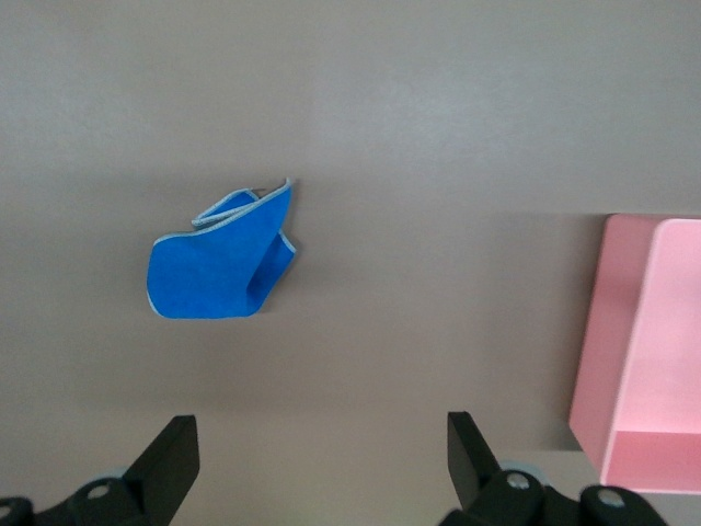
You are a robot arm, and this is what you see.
[request] How far away does the surface at (322, 205) sit from the point where this was shot?
[reply] about 51.2 cm
[request] I'd like to know the distance between the surface at (148, 452) and the surface at (148, 410).
[reply] about 54.1 cm
[request] please estimate depth for the cloth
[reply] about 49.7 cm
